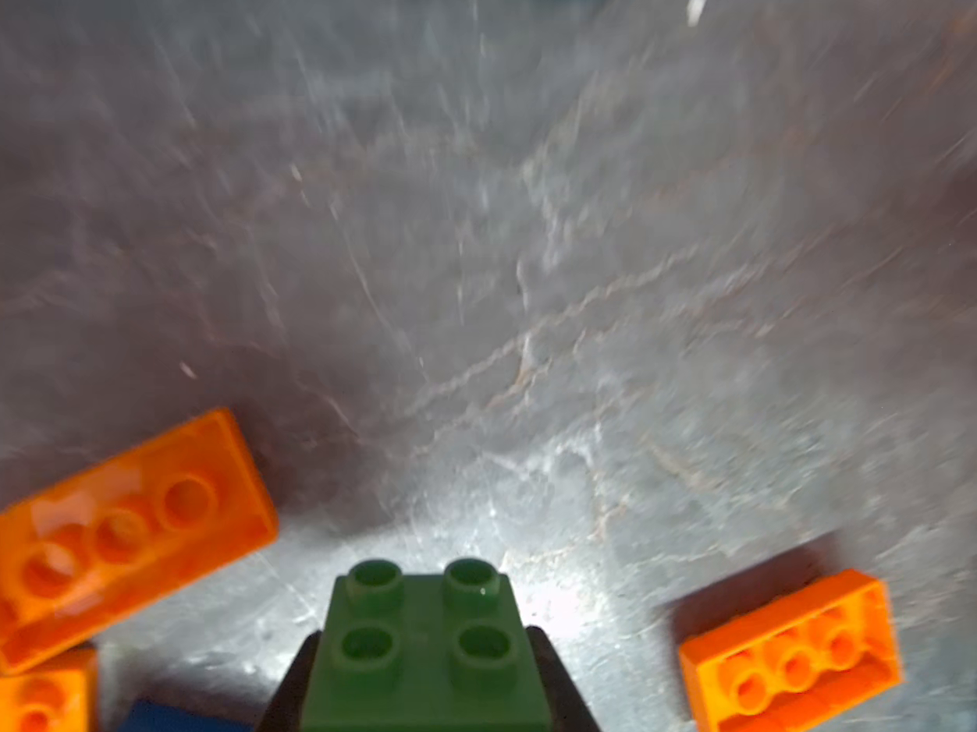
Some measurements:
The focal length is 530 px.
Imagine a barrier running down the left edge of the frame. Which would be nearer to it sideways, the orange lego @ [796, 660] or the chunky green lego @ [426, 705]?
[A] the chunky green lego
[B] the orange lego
A
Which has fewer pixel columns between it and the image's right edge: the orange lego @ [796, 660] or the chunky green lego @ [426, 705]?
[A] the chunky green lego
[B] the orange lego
B
